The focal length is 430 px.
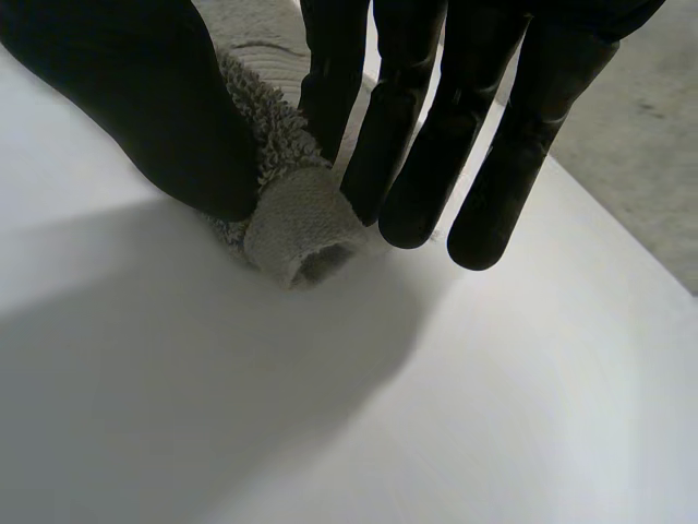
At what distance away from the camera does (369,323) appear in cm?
29.0

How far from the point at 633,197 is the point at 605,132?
8.7cm

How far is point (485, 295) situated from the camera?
1.170 feet

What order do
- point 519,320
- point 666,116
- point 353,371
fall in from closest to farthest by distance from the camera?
point 353,371 → point 519,320 → point 666,116

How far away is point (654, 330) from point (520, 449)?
262 millimetres

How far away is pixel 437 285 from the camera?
0.336 m

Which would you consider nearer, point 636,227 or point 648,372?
point 648,372

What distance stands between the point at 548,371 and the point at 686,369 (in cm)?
21.3

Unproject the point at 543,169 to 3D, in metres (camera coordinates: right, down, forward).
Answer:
(0.245, -0.109, 0.527)

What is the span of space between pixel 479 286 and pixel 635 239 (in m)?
0.319

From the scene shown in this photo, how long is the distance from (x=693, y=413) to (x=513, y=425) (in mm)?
240

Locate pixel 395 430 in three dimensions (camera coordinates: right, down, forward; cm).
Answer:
(3.1, 10.6, 26.4)

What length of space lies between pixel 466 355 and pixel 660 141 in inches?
15.61

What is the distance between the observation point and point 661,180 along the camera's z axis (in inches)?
20.12

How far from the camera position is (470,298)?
0.346 meters

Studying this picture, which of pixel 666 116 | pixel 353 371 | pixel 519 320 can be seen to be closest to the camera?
pixel 353 371

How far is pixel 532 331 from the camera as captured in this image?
0.362 metres

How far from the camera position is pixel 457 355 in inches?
12.29

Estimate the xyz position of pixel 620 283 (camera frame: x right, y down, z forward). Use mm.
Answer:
(302, 27, 468)

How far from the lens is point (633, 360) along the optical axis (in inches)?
15.98

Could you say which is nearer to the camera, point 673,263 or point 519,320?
point 519,320

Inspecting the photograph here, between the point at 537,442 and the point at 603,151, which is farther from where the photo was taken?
the point at 603,151

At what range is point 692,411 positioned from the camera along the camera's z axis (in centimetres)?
41.0
